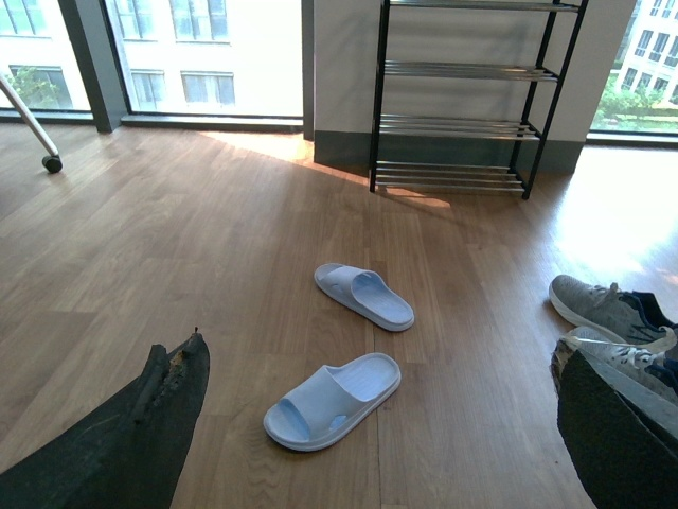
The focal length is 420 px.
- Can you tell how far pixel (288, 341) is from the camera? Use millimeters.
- 789 millimeters
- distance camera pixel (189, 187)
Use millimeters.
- 1362 millimeters
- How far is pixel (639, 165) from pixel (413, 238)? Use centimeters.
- 111.5 centimeters
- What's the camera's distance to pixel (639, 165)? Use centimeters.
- 160.6 centimeters
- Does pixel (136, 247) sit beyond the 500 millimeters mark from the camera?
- yes
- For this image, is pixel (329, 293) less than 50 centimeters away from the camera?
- no
